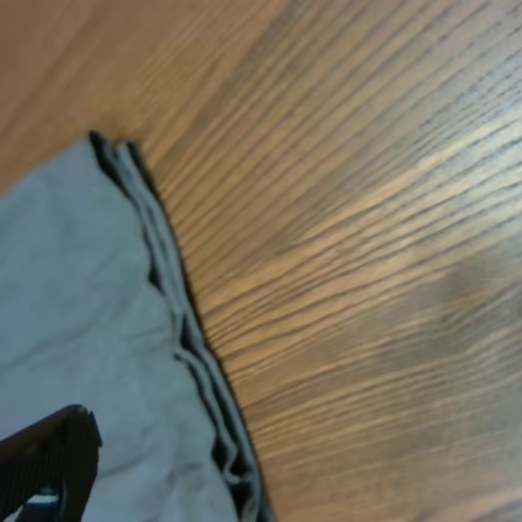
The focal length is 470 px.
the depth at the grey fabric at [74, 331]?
363 mm
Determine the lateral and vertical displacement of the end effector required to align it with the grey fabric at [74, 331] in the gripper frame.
189 mm to the left, 130 mm down
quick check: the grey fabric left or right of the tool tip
left
